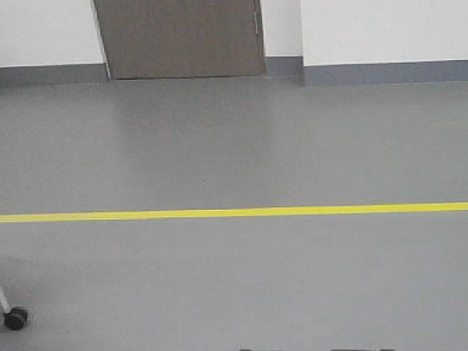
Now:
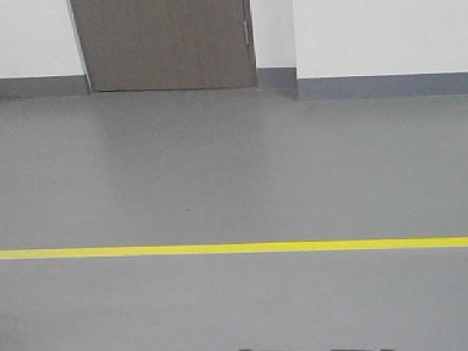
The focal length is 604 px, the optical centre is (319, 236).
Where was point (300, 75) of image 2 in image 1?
[307, 63]
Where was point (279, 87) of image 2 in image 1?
[287, 74]
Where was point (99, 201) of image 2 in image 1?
[124, 174]
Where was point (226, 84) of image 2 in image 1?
[236, 72]
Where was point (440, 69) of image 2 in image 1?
[438, 57]
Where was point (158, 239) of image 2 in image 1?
[179, 205]
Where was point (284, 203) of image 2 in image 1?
[293, 174]
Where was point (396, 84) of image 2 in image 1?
[396, 71]
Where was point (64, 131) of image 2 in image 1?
[87, 114]
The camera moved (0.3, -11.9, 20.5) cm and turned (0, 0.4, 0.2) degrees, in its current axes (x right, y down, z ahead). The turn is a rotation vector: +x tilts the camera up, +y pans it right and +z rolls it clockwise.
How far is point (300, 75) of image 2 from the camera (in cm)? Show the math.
Match in image 1: (307, 63)
Lens distortion: small
Without the rotation = (307, 63) rotated by (0, -0.4, -0.2) degrees = (302, 63)
Shift in y = 63 - 75 = -12 px
Pixels from centre = 63 - 236 = -173 px
Depth = (focal length * move down - pixels from centre * move ahead) / shift = (604 * (-11.9) - (-173) * 20.5) / (-12) = (-7187.6 - (-3546.5)) / (-12) = -3641.1 / (-12) = 303.4 cm
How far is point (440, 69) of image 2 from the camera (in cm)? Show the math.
Match in image 1: (438, 57)
Lens distortion: small
Without the rotation = (438, 57) rotated by (0, -0.4, -0.2) degrees = (433, 57)
Shift in y = 57 - 69 = -12 px
Pixels from centre = 57 - 236 = -179 px
Depth = (focal length * move down - pixels from centre * move ahead) / shift = (604 * (-11.9) - (-179) * 20.5) / (-12) = (-7187.6 - (-3669.5)) / (-12) = -3518.1 / (-12) = 293.2 cm
